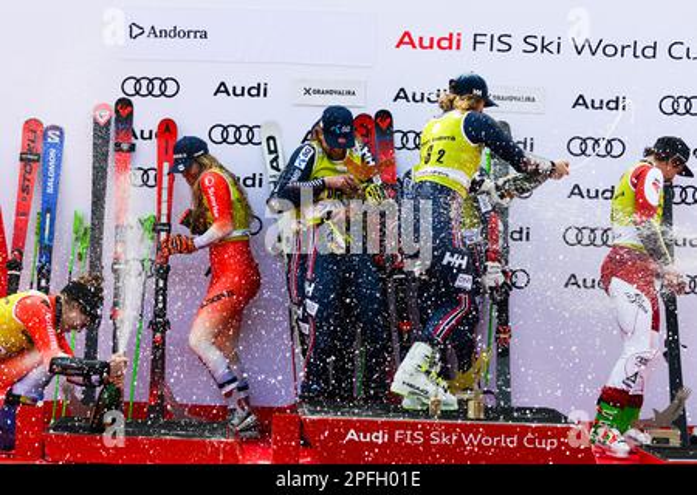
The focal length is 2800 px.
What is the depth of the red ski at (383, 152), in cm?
1385.2
